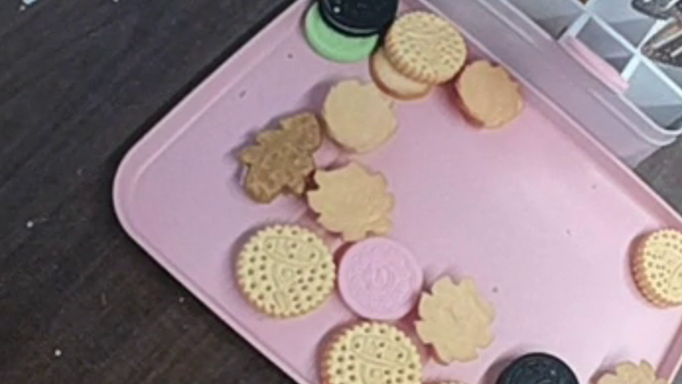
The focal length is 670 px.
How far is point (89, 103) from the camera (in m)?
0.329
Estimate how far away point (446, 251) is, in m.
0.353
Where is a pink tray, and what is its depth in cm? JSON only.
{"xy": [525, 209], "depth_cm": 37.4}
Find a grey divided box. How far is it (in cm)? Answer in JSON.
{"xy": [568, 46], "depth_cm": 37.2}
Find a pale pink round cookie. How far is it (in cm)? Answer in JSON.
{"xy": [381, 274], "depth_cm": 33.4}
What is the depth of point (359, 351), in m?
0.315
